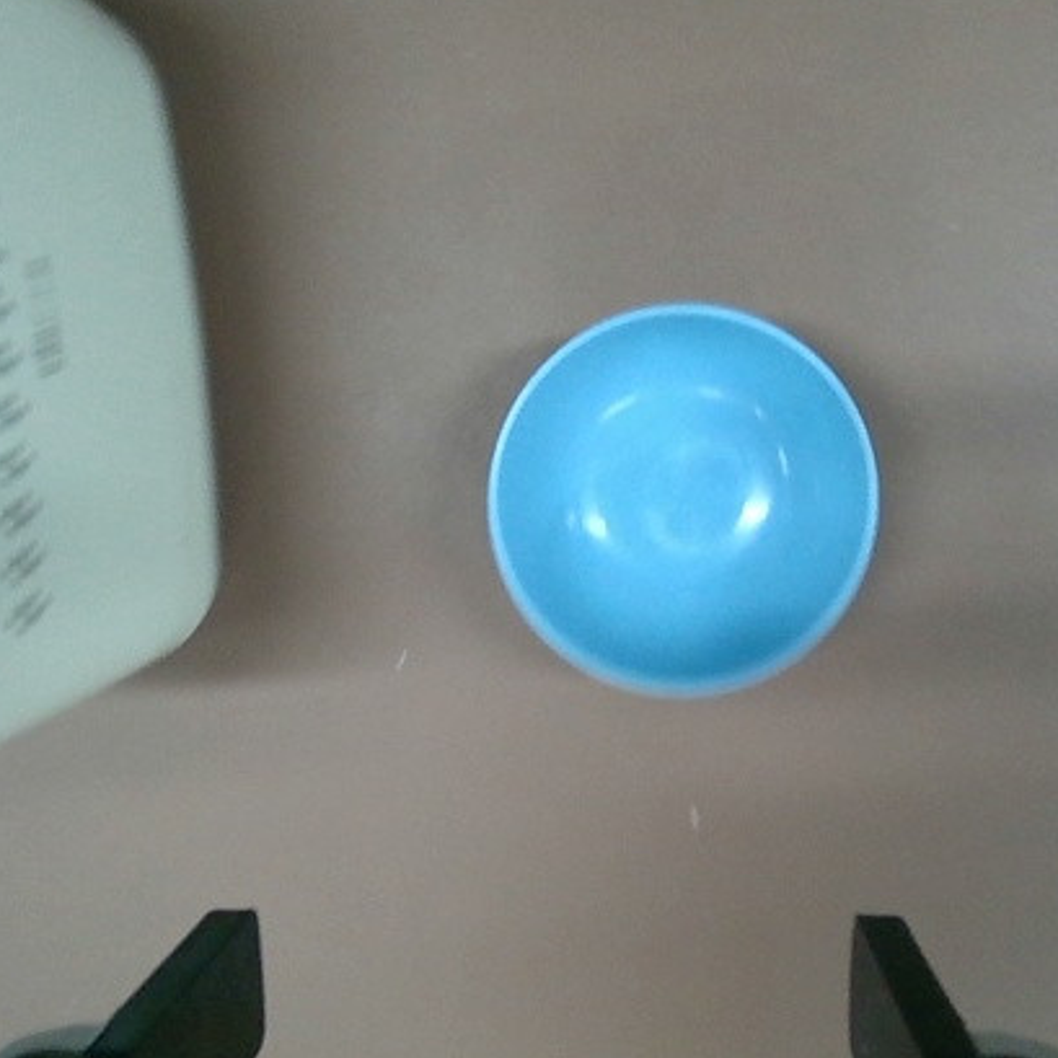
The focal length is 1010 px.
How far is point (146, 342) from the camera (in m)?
0.33
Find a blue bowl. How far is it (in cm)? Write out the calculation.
Pixel: (681, 474)
Opposite edges: (490, 500), (878, 500)
Apparent size = 878 - 490 = 388 px
Physical size: about 13.5 cm
Distance from the camera = focal length * physical size / apparent size = 1010 * 13.5 / 388 = 35.1 cm
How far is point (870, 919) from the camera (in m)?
0.15
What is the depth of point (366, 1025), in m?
0.44
